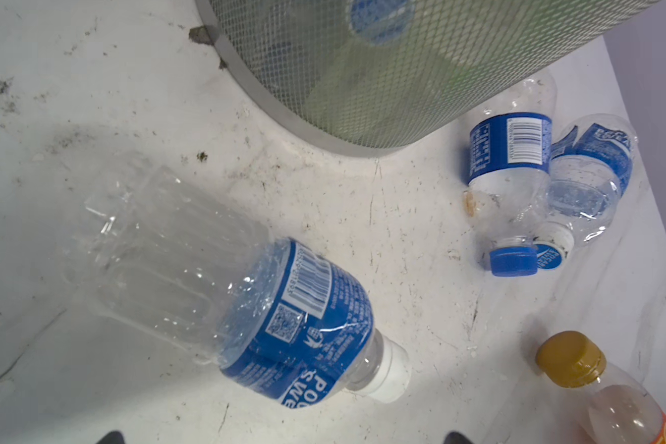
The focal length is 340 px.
What's the straight distance from the bottle @ (621, 416) over to the white cap @ (554, 239)?
13.6 cm
